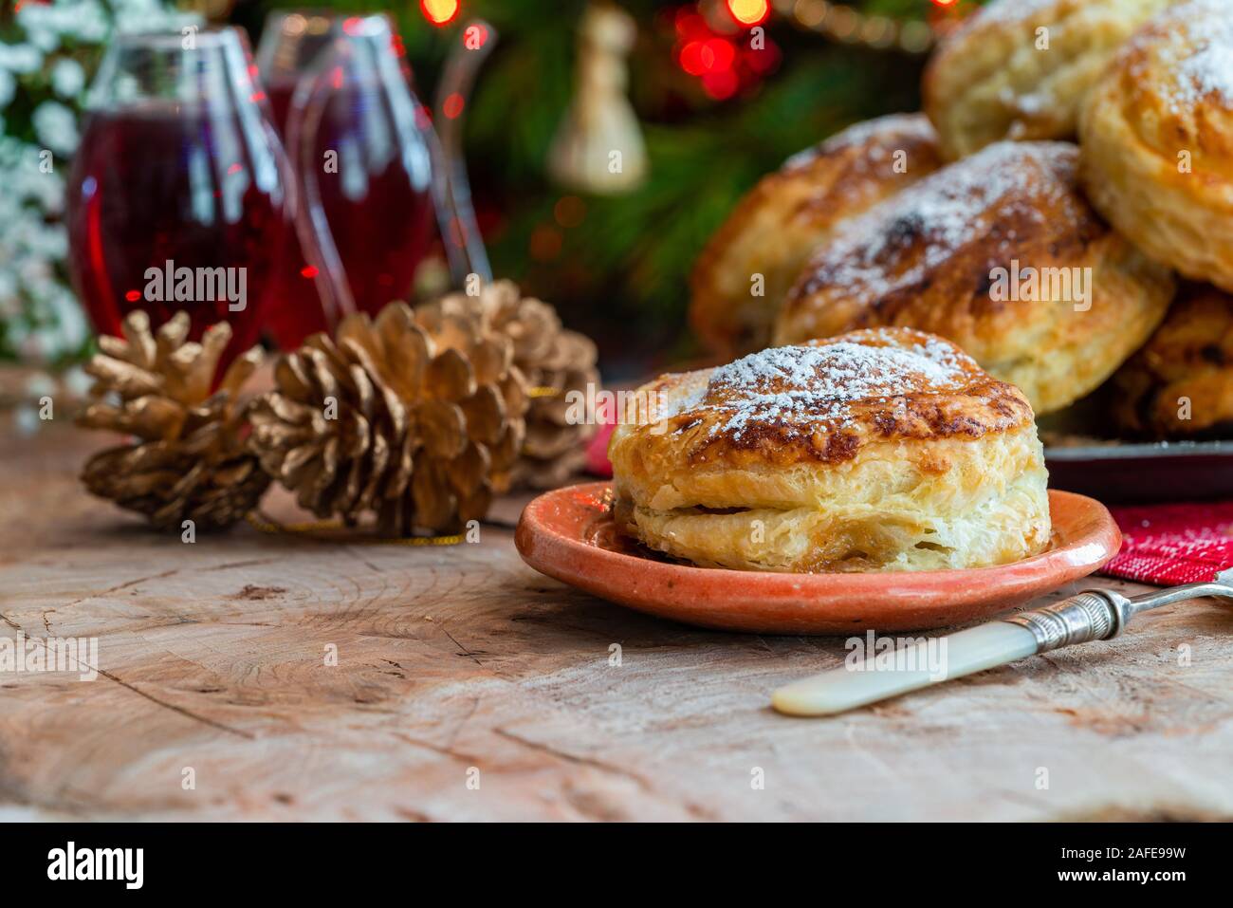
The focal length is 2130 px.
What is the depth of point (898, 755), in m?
0.398
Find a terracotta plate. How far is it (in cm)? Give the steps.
Position in the image: (797, 601)
Edges: (521, 551), (1097, 566)
Span in pixels = sqrt((1097 - 521)^2 + (566 - 551)^2) = 576 px
Actual span: about 11.9 cm
Depth = focal length * actual span / span in pixels = 2130 * 11.9 / 576 = 44.0 cm
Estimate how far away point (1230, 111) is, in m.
0.522
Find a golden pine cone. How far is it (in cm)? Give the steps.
Position in the image: (397, 418)
Edges: (251, 446), (525, 394)
Span in pixels = sqrt((525 - 251)^2 + (446 - 394)^2) = 279 px
Actual span: about 7.2 cm
Depth = focal length * actual span / span in pixels = 2130 * 7.2 / 279 = 55.0 cm
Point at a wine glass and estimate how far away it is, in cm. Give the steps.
Position in the image: (177, 186)
Edges: (175, 33), (222, 366)
Span in pixels = sqrt((222 - 175)^2 + (366 - 33)^2) = 336 px
Actual span: about 9.3 cm
Depth = focal length * actual span / span in pixels = 2130 * 9.3 / 336 = 59.0 cm
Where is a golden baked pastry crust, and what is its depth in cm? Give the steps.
Position in the image: (835, 461)
Edges: (613, 461), (1042, 458)
Span in pixels = sqrt((1042 - 613)^2 + (461 - 458)^2) = 429 px
Actual span: about 9.1 cm
Depth = focal length * actual span / span in pixels = 2130 * 9.1 / 429 = 45.2 cm
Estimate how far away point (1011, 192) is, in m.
0.557
